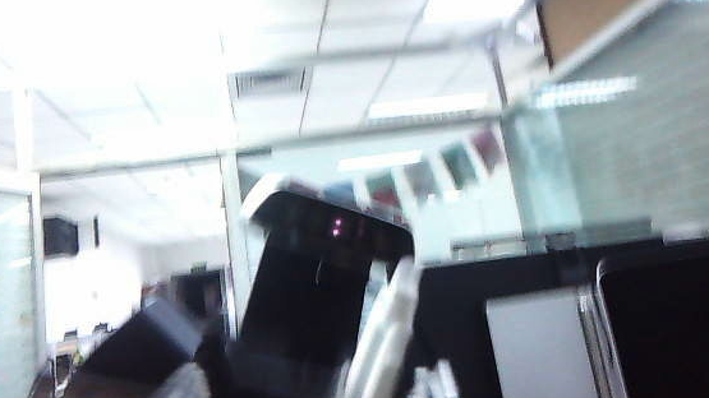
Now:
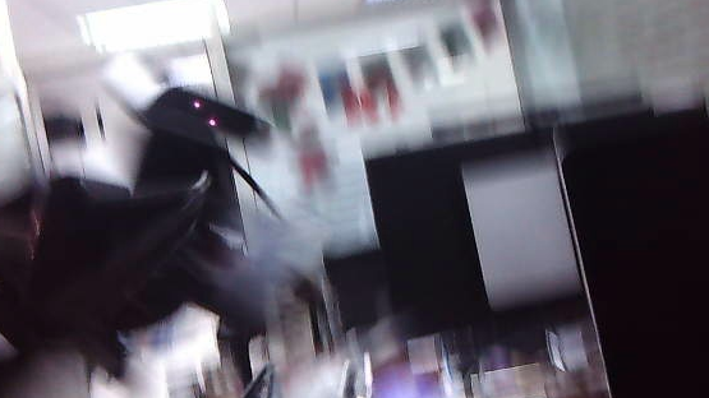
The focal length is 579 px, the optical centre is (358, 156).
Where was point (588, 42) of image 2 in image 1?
[586, 168]
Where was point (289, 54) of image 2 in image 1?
[298, 165]
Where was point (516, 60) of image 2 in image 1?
[517, 183]
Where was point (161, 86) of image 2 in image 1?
moved
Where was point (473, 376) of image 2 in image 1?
out of view
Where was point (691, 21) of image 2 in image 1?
[686, 153]
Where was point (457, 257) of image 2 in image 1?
[479, 379]
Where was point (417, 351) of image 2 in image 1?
out of view
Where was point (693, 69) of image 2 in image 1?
[690, 199]
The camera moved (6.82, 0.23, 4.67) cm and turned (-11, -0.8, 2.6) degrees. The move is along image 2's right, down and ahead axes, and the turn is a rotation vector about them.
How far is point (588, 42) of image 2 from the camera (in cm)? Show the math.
In image 1: (586, 168)
Lens distortion: small
With the camera's turn undone = (586, 168) rotated by (11, 0.8, -2.6) degrees = (597, 45)
Shift in x = 597 - 588 = 9 px, too small to triangulate
Depth: about 300.9 cm
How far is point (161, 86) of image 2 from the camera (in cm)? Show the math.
In image 1: it moved, so can't triangulate
Depth: about 28.9 cm
